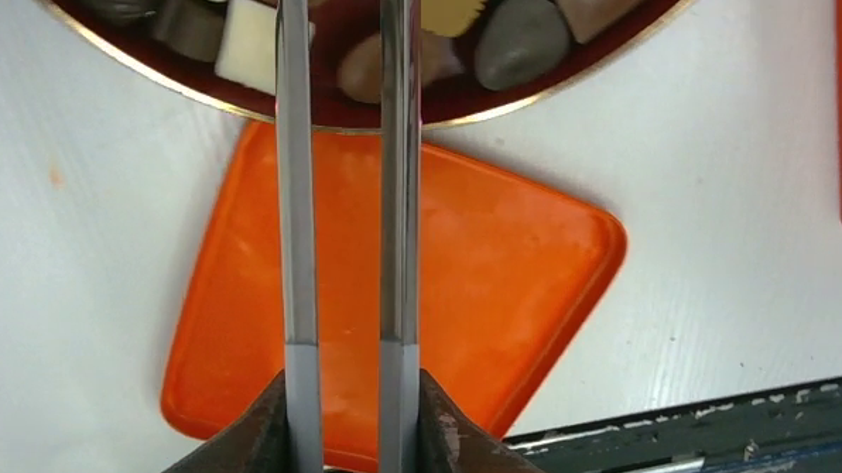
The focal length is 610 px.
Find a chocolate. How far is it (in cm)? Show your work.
Location: (526, 41)
Endpoints: (474, 61), (562, 18)
Apparent span = sqrt((562 - 474)^2 + (61 - 18)^2) = 98 px
True span: about 3.3 cm
Depth = focal length * true span / apparent span = 610 * 3.3 / 98 = 20.5 cm
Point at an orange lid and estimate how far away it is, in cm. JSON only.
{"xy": [522, 249], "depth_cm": 28.8}
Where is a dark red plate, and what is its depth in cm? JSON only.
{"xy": [459, 102], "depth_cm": 22.6}
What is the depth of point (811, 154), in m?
0.282
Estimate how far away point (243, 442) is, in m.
0.096
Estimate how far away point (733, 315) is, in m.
0.334
